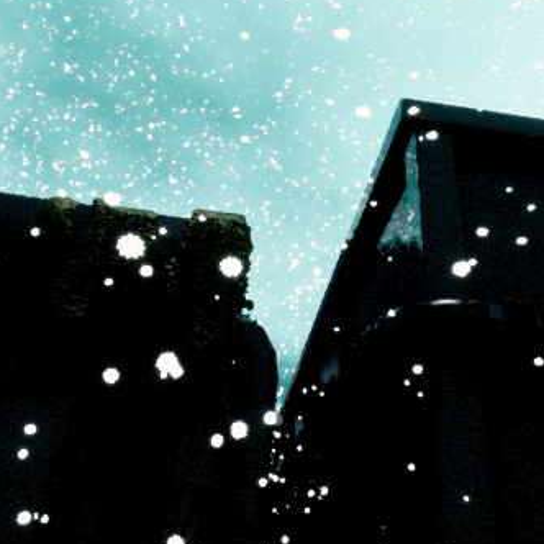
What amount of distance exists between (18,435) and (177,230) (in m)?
4.97

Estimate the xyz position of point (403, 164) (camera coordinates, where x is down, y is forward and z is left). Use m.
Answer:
(-3.25, 15.40, -3.96)

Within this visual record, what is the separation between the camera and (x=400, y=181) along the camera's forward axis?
16060mm

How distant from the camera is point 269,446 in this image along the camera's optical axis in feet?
36.6

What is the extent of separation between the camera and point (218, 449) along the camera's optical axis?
31.3 ft

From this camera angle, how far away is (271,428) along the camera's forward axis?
1133 centimetres

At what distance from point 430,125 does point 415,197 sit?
7.39 ft

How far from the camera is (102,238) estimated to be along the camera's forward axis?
11.3 metres

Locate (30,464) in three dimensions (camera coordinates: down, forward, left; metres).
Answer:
(3.29, 9.41, 4.16)

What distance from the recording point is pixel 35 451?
9514 millimetres

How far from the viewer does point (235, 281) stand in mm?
11159

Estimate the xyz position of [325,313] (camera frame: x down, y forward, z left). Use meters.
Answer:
(1.88, 24.73, -2.52)

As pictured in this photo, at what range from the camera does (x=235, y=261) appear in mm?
3190

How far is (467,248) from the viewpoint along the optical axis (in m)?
12.9
